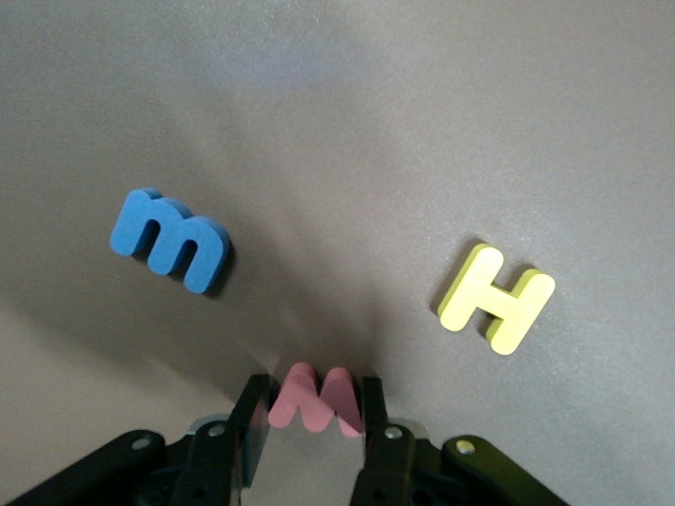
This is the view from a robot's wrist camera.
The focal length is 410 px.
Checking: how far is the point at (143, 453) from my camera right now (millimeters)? It's 105 millimeters away.
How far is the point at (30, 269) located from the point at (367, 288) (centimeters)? 12.3 centimeters or so.
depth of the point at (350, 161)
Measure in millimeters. Roughly 136 millimeters from the viewpoint.
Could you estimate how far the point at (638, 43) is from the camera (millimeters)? Roughly 125 millimeters.
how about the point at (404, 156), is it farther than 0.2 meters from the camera No
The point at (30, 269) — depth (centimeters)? The depth is 14.8 centimeters.
